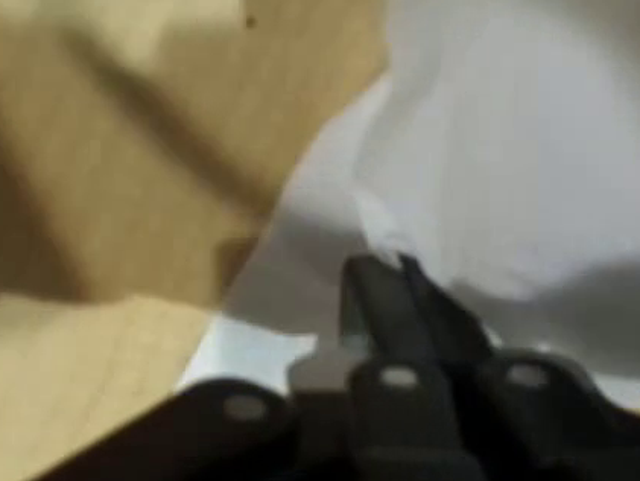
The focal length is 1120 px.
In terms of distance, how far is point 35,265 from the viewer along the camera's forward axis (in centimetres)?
16.5

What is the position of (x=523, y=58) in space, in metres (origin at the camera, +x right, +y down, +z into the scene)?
(0.028, -0.025, 0.158)

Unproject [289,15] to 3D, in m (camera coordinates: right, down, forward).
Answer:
(-0.004, -0.031, 0.155)

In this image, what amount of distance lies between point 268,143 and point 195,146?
1.1cm

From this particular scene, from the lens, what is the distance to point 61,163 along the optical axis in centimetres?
15.7

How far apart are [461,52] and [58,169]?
0.06 metres

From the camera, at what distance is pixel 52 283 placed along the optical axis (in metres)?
0.17

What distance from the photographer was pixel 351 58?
0.16 m

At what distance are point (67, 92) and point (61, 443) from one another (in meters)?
0.06

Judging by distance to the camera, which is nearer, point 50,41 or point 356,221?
point 50,41

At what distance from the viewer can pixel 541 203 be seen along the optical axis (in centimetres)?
16.3

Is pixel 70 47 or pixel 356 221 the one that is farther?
pixel 356 221

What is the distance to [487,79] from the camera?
0.521ft

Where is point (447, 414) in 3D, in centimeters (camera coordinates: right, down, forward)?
(1.3, 1.9, 12.3)

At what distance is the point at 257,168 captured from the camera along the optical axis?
167 millimetres

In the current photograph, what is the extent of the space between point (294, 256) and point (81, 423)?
0.05 metres

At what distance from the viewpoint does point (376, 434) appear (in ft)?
0.38

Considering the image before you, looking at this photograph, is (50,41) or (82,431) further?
(82,431)

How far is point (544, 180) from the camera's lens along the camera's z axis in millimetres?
163

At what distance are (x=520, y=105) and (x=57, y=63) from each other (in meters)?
0.07
